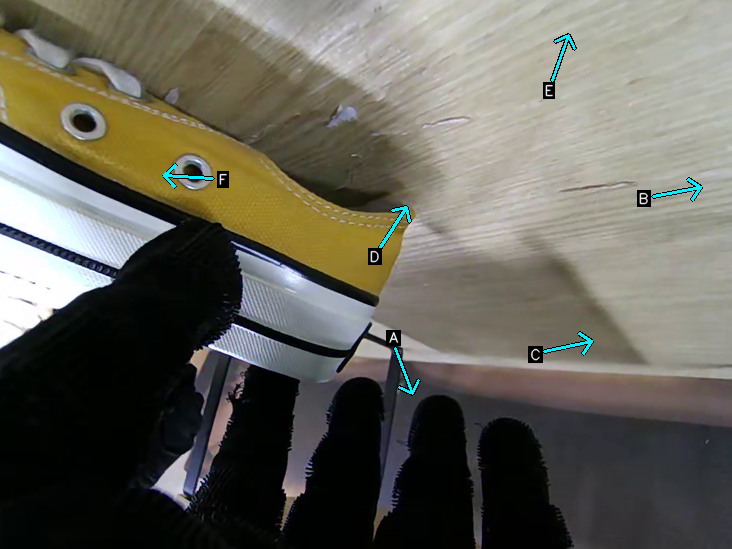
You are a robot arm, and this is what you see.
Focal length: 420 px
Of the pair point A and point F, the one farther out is point A.
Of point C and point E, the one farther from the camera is point C.
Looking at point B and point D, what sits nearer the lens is point B.
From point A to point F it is 0.41 m.
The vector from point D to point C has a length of 0.20 m.
